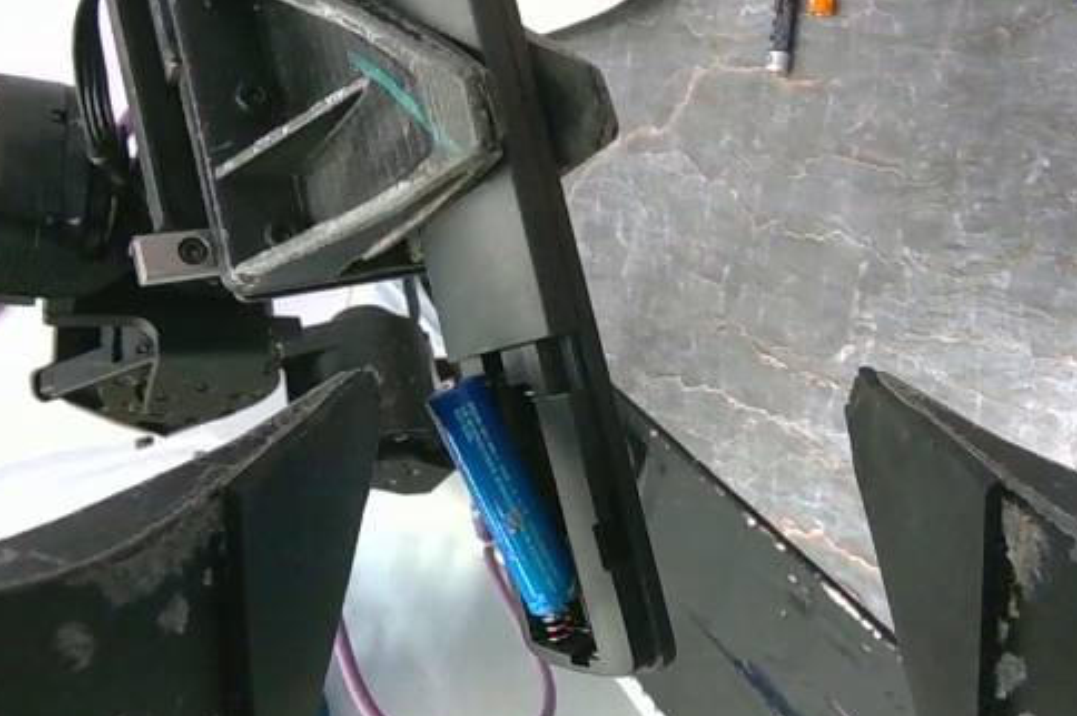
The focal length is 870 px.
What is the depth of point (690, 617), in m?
0.411
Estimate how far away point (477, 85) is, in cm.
12.6
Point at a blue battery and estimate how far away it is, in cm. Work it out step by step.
Pixel: (466, 416)
Opposite edges: (454, 388), (561, 613)
Size in the image = √((561 − 454)² + (613 − 388)²) = 249 px
Physical size ≈ 4.2 cm
Depth = focal length × physical size / size in the image = 870 × 4.2 / 249 = 14.7 cm
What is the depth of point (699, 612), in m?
0.407
